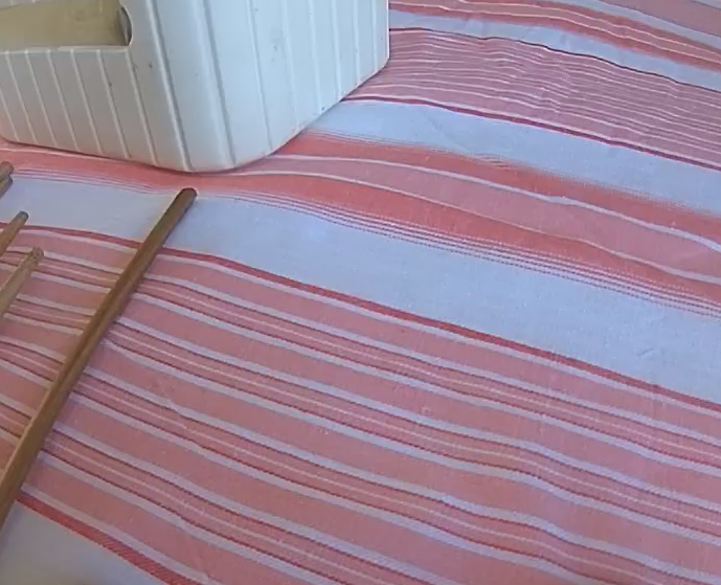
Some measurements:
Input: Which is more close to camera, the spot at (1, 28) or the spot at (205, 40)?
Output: the spot at (205, 40)
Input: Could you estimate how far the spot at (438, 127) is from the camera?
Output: 22.7 cm
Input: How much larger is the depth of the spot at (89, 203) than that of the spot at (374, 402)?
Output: 6.8 cm
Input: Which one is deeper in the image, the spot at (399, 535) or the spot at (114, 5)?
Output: the spot at (114, 5)
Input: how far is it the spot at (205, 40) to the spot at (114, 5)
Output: 3.4 cm
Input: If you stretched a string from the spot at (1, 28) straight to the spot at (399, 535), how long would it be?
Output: 23.6 cm
